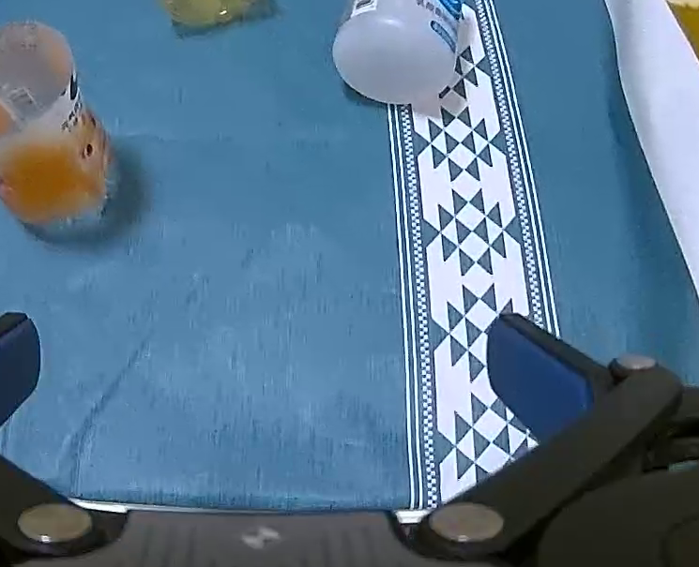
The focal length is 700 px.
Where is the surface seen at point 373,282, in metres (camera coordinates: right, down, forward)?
(0.011, 0.000, 0.312)

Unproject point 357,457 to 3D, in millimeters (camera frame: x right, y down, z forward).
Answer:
(4, 72, 282)

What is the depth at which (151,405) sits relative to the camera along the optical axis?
0.29 meters

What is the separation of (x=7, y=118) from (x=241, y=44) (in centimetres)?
15.6

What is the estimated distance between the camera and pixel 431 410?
29.0 centimetres

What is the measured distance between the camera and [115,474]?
0.895 feet

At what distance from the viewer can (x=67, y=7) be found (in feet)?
1.21

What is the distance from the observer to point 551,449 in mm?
75

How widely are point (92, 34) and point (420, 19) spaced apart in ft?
0.63

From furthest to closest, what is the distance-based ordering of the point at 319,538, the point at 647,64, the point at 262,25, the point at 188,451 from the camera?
the point at 262,25 > the point at 647,64 > the point at 188,451 > the point at 319,538

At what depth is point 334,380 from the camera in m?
0.29

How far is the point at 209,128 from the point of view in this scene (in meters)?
0.34

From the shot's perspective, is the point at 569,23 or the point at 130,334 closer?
the point at 130,334

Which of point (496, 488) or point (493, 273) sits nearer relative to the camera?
point (496, 488)

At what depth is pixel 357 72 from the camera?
0.33 meters

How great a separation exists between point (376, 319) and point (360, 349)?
0.050 ft

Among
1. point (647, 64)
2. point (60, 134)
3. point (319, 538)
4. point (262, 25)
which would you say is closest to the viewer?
point (319, 538)

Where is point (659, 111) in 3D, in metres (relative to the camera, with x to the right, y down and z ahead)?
(0.148, -0.074, 0.299)

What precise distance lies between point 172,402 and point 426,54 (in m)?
0.19

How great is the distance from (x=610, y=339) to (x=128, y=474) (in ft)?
0.71

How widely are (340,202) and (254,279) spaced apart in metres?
0.06

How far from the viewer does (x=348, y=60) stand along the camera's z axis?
1.058 ft

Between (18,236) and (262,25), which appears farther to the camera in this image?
(262,25)
